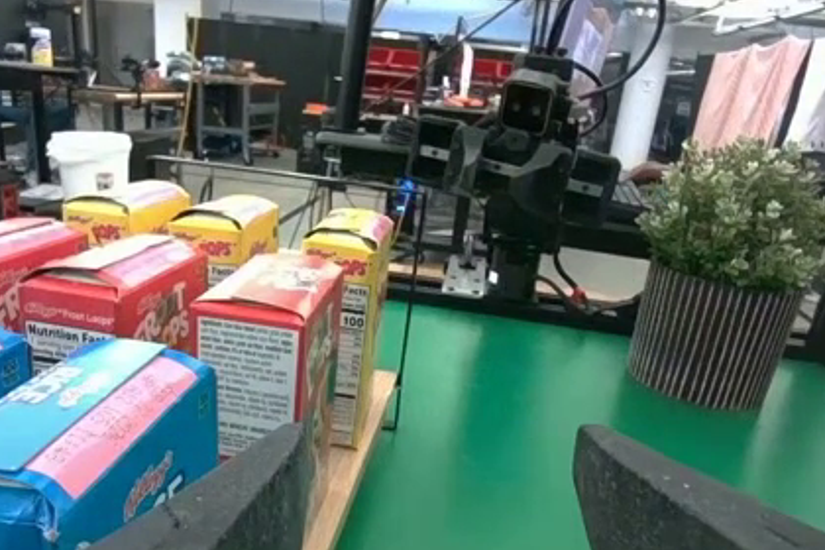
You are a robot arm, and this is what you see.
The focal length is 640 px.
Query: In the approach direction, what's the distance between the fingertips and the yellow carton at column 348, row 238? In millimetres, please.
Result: approximately 231 mm
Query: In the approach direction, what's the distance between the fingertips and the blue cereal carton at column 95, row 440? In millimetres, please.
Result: approximately 18 mm
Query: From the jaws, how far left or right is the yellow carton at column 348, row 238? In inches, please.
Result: left 1.2 in
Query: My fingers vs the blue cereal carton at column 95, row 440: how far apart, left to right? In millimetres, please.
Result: left 70 mm
